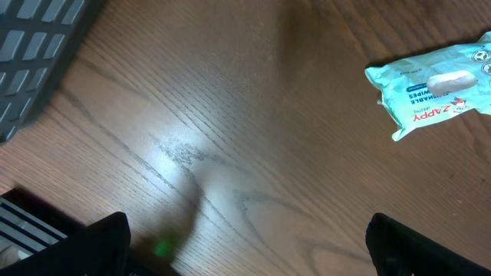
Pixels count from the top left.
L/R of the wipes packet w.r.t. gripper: Right
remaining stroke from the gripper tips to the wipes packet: 16.7 cm
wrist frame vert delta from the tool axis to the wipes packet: Up 1.4 cm
